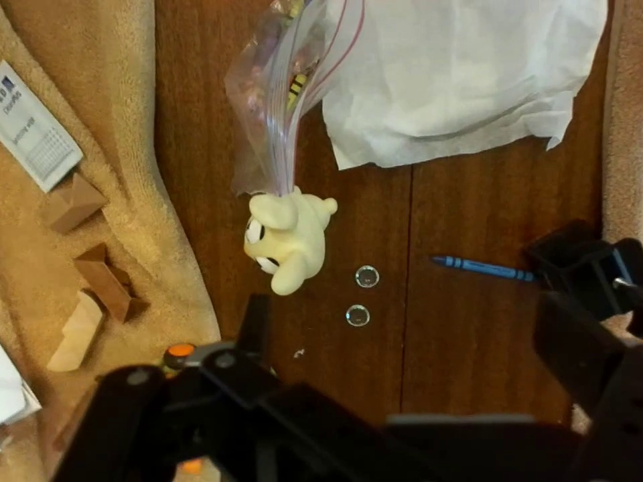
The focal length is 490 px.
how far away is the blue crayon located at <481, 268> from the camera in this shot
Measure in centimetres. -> 39.4 centimetres, roughly.
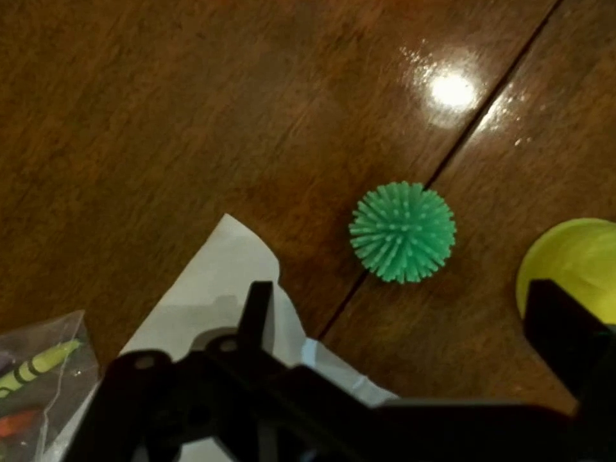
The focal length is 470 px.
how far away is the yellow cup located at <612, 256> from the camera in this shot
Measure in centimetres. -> 16.5 centimetres, roughly.
